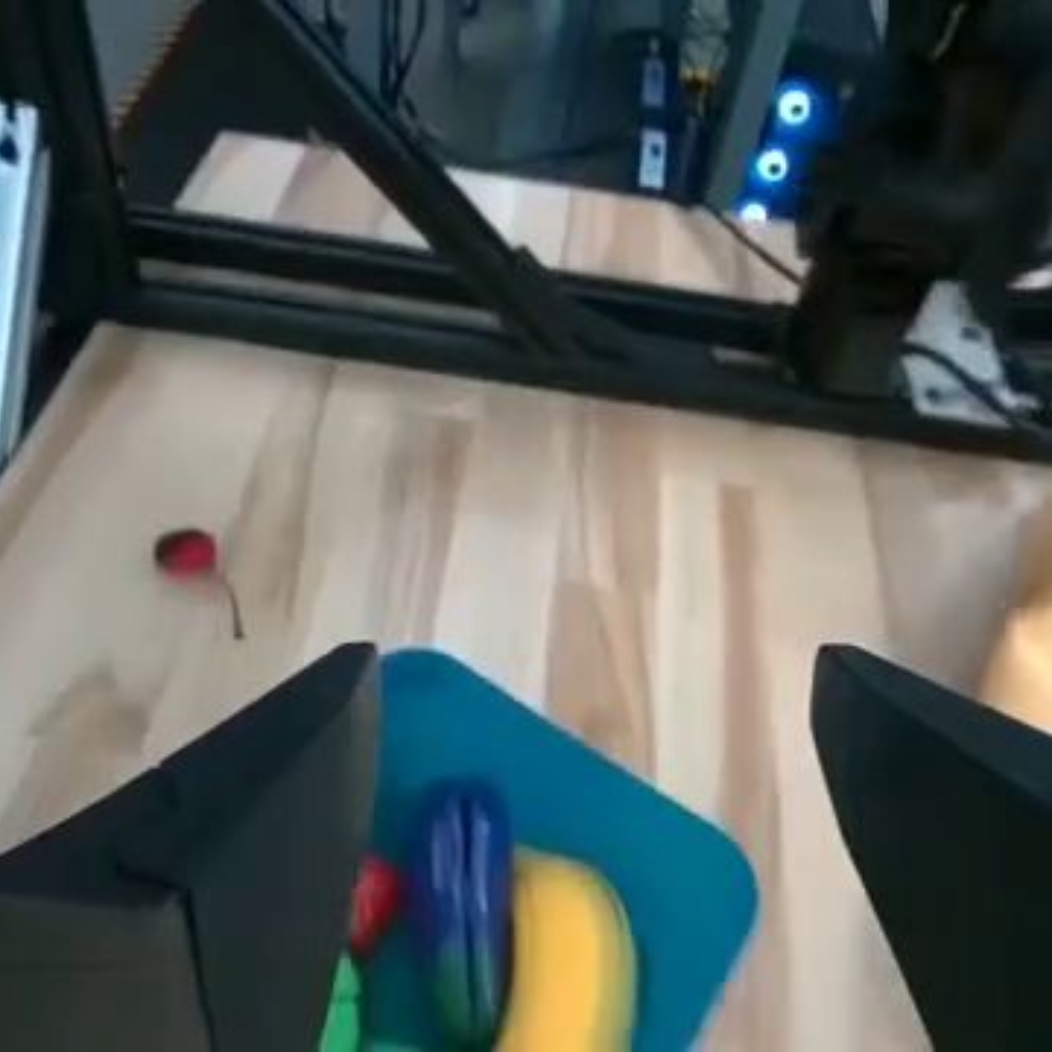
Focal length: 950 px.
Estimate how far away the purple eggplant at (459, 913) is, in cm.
26.9
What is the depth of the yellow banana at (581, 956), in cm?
27.0
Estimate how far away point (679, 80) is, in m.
2.030
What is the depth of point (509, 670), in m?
0.357
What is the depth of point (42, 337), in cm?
43.8
